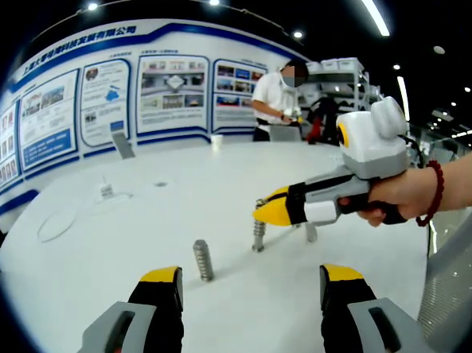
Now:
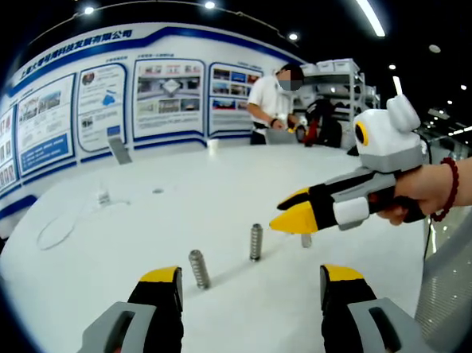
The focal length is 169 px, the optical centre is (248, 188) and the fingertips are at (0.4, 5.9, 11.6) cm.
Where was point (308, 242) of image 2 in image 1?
[313, 236]
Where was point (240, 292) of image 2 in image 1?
[243, 286]
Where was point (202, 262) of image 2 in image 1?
[206, 253]
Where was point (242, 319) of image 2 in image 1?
[244, 313]
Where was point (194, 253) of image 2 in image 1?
[199, 242]
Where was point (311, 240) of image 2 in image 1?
[317, 235]
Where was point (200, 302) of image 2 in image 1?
[202, 295]
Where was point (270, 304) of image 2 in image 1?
[271, 300]
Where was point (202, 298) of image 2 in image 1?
[205, 291]
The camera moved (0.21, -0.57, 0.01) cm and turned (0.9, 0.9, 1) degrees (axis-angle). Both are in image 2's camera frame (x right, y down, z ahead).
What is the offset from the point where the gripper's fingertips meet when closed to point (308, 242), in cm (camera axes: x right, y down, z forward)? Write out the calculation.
Match in image 1: (313, 236)
Lens distortion: small
With the camera's turn undone = (313, 236) rotated by (-0.9, -0.9, -1) degrees = (311, 237)
Parallax in y = 237 - 242 = -5 px, too small to triangulate
Depth by eye ~ 25.0 cm
Right of the camera ~ 9.7 cm
Down from the camera ~ 8.6 cm
Offset = (right, down, depth) - fingertips = (9.7, 8.6, 25.0) - (0.4, 5.9, 11.6) = (9.3, 2.7, 13.4) cm
If I closed now, would that point be between the fingertips? no
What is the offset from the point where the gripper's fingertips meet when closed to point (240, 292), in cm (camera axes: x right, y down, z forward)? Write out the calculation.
Match in image 1: (243, 286)
Lens distortion: too large to triangulate
Depth by eye ~ 17.2 cm
Right of the camera ~ -0.9 cm
Down from the camera ~ 12.3 cm
Offset = (right, down, depth) - fingertips = (-0.9, 12.3, 17.2) - (0.4, 5.9, 11.6) = (-1.3, 6.4, 5.6) cm
If I closed now, would that point be between the fingertips? no
